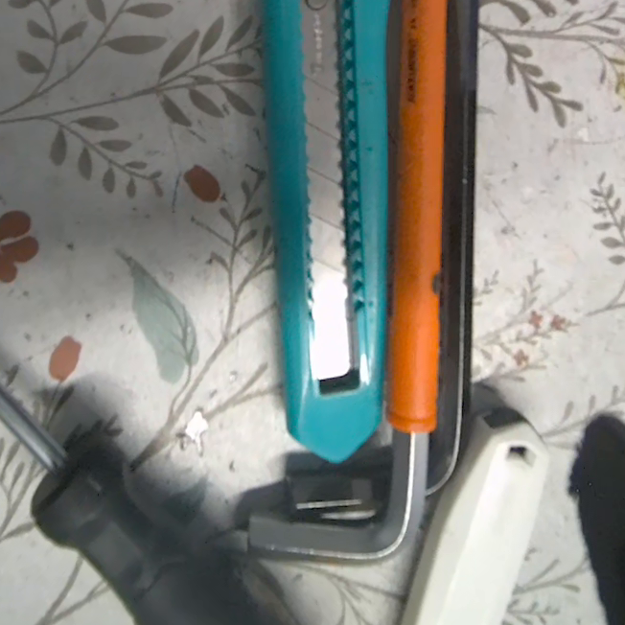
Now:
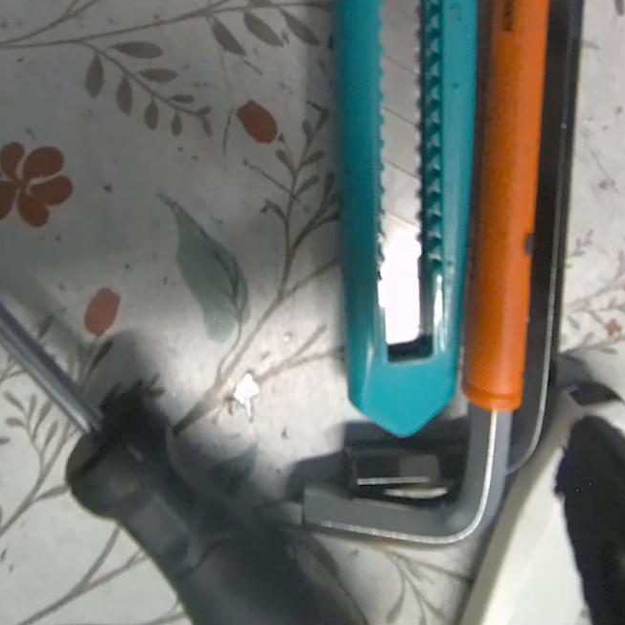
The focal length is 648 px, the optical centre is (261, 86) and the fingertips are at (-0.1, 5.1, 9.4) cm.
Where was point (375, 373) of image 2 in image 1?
[309, 404]
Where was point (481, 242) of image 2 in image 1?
[397, 283]
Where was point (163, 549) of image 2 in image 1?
[120, 573]
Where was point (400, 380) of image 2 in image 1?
[331, 410]
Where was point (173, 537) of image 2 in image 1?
[128, 561]
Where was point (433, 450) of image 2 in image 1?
[366, 475]
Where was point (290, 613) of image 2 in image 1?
out of view
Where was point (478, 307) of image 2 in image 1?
[397, 341]
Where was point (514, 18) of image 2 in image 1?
[416, 91]
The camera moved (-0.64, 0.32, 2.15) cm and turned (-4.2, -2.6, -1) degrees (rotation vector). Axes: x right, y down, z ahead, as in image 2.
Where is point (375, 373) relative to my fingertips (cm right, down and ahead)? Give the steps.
Same point in image 1: (309, 404)
Lens distortion: small
With the camera's turn undone = (309, 404) rotated by (4.2, 2.6, 1) degrees = (332, 349)
Disparity in x = 332 - 375 = -43 px
Pixels from centre = 332 - 261 = 71 px
Depth = (focal length * move right - pixels from centre * move ahead) / disparity = (648 * (-0.64) - 71 * 2.15) / (-43) = (-414.72 - 152.65) / (-43) = -567.37 / (-43) = 13.2 cm
Right of the camera ~ 2.3 cm
Down from the camera ~ 5.5 cm
From the fingertips = (right, down, depth) - fingertips = (2.3, 5.5, 13.2) - (-0.1, 5.1, 9.4) = (2.4, 0.4, 3.8) cm
Is that point where the fingertips would close? no
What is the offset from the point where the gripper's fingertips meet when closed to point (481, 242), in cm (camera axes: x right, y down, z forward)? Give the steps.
Same point in image 1: (397, 283)
Lens distortion: small
With the camera's turn undone = (397, 283) rotated by (4.2, 2.6, 1) degrees = (422, 236)
Disparity in x = 422 - 481 = -59 px
Pixels from centre = 422 - 261 = 161 px
Depth = (focal length * move right - pixels from centre * move ahead) / disparity = (648 * (-0.64) - 161 * 2.15) / (-59) = (-414.72 - 346.15) / (-59) = -760.87 / (-59) = 12.9 cm
Right of the camera ~ 4.4 cm
Down from the camera ~ 2.9 cm
From the fingertips = (right, down, depth) - fingertips = (4.4, 2.9, 12.9) - (-0.1, 5.1, 9.4) = (4.5, -2.2, 3.5) cm
Is that point where the fingertips would close? no
